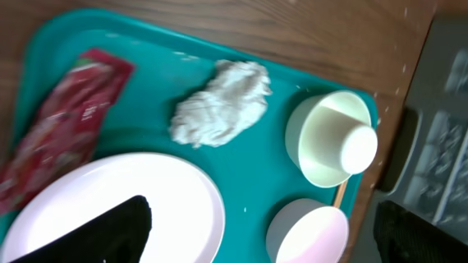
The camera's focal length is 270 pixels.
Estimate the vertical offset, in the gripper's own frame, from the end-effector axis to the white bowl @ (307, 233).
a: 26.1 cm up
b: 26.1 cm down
b
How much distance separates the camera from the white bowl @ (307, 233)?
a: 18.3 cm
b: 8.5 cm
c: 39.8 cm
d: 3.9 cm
c
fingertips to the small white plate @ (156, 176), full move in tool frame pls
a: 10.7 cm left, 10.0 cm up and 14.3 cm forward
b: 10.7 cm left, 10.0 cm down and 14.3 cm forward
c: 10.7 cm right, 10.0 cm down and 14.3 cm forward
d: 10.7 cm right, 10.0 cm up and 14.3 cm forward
b
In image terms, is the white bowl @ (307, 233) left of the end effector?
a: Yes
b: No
b
